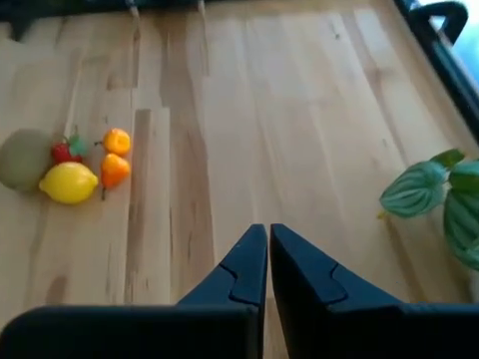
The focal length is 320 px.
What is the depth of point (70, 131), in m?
0.40
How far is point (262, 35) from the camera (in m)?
0.48
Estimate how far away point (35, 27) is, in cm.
50.7
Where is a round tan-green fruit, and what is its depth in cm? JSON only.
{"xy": [22, 163], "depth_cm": 33.1}
